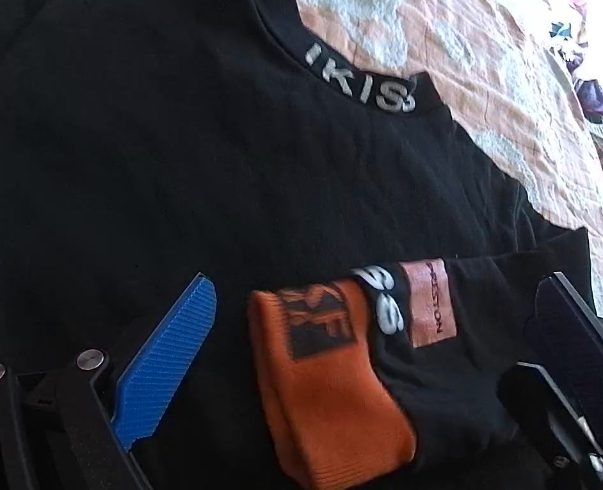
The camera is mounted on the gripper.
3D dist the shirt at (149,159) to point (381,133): 13.7 centimeters
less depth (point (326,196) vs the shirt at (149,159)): The shirt at (149,159)
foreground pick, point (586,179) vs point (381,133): Point (381,133)
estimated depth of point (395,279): 19.6 centimeters
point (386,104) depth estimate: 23.3 centimeters
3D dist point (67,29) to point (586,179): 59.7 centimeters
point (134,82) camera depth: 15.2 centimeters
